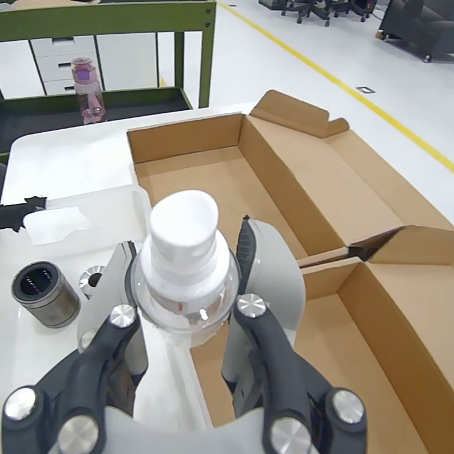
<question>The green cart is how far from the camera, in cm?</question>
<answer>approximately 54.4 centimeters</answer>
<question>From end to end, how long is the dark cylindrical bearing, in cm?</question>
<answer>approximately 8.1 centimeters</answer>
